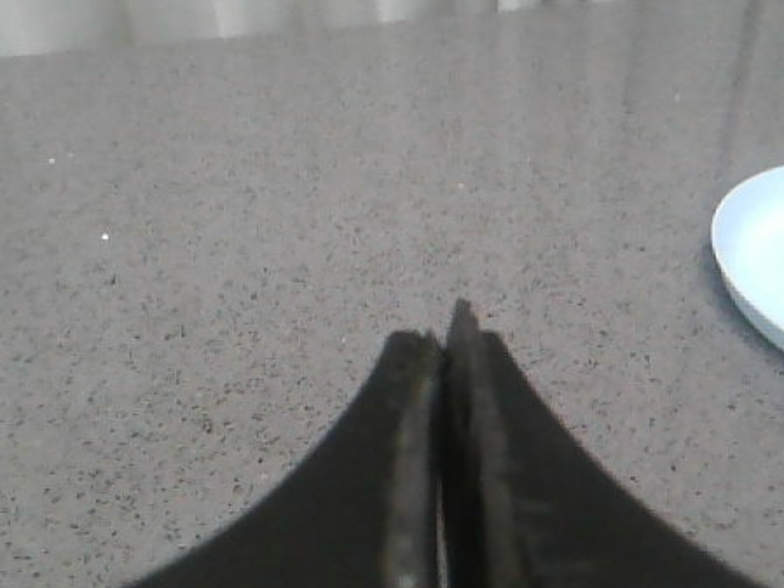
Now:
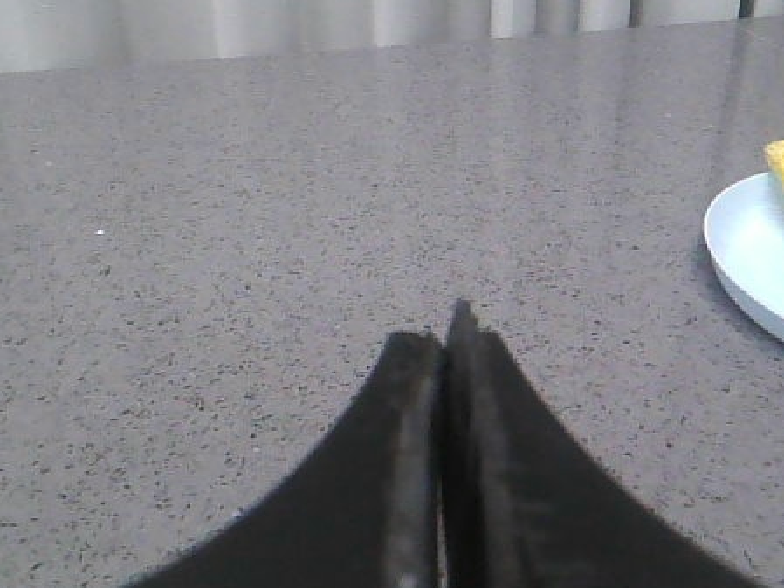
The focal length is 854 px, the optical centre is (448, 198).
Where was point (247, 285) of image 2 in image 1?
[252, 294]
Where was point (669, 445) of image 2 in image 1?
[674, 468]
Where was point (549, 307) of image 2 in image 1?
[554, 317]
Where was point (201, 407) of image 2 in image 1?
[209, 429]
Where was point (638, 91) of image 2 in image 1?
[647, 70]
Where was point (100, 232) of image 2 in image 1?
[105, 237]
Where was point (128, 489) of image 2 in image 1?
[138, 518]
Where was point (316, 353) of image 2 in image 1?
[322, 369]
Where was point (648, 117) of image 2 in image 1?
[657, 100]
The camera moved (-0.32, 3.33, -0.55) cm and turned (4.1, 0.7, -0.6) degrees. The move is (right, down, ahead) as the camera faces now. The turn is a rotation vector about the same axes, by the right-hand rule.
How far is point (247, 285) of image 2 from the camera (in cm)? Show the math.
Same point in image 1: (252, 294)
Lens distortion: small
With the camera's turn undone = (252, 294) rotated by (-4.1, -0.7, 0.6) degrees = (237, 355)
Disparity in y = 355 - 285 = 70 px
Pixels from centre = 355 - 198 = 157 px
Depth = (focal length * move down - pixels from centre * move ahead) / disparity = (854 * 3.33 - 157 * (-0.55)) / 70 = (2843.82 - (-86.35)) / 70 = 2930.17 / 70 = 41.9 cm
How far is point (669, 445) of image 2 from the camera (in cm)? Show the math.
Same point in image 1: (674, 468)
Lens distortion: small
With the camera's turn undone = (674, 468) rotated by (-4.1, -0.7, 0.6) degrees = (665, 538)
Disparity in y = 538 - 445 = 93 px
Pixels from centre = 538 - 198 = 340 px
Depth = (focal length * move down - pixels from centre * move ahead) / disparity = (854 * 3.33 - 340 * (-0.55)) / 93 = (2843.82 - (-187)) / 93 = 3030.82 / 93 = 32.6 cm
